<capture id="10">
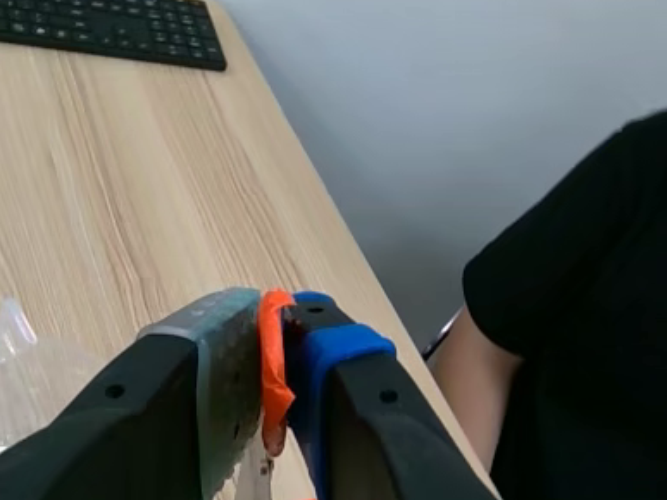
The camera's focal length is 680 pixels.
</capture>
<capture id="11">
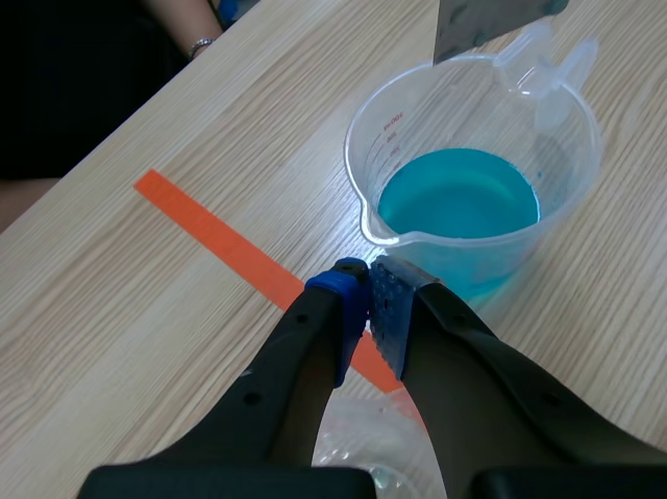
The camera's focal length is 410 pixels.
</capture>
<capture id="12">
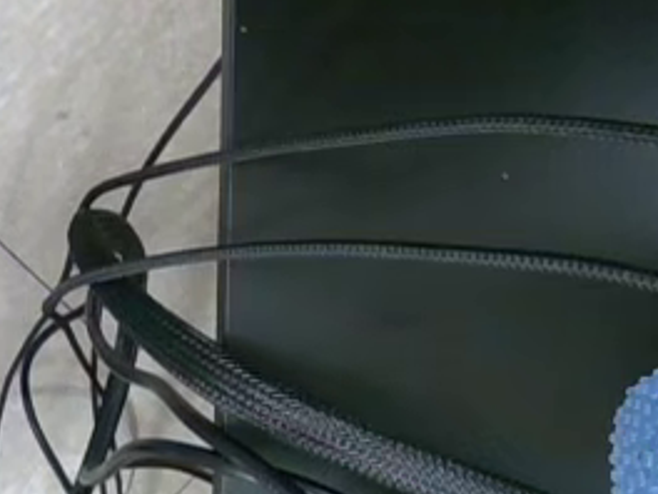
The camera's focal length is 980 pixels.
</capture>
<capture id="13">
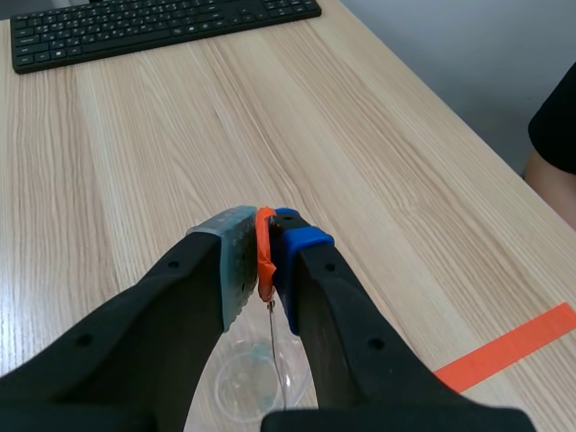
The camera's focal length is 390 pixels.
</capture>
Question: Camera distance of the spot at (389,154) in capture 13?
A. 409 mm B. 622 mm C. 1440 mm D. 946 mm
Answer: A.

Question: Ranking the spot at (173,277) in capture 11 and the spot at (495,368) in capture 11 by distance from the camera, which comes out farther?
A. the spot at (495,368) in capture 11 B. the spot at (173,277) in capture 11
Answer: B.

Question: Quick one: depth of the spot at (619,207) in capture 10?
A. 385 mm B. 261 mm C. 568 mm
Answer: C.

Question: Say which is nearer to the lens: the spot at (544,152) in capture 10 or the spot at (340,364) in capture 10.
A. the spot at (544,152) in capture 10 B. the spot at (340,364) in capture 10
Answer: B.

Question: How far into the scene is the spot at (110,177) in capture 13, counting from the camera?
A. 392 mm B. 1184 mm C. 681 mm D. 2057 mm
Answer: A.

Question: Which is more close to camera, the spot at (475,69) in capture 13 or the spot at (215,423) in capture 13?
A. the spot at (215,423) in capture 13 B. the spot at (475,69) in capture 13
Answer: A.

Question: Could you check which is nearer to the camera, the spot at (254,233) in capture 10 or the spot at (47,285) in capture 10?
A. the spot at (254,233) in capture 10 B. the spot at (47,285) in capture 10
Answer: B.

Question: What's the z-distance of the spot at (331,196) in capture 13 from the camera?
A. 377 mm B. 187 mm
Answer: A.

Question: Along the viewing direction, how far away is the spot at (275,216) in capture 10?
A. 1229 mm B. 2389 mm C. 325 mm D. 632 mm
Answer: D.

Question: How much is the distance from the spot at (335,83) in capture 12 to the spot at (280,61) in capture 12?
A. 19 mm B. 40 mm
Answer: A.

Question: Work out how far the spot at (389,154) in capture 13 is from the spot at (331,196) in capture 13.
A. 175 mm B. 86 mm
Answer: B.

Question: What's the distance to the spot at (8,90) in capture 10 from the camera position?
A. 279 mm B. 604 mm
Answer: B.

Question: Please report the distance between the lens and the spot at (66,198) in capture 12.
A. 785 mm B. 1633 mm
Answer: A.

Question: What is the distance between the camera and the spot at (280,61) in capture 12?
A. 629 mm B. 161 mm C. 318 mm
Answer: C.

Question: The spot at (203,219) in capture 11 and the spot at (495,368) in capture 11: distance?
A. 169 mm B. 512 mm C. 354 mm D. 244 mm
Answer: D.

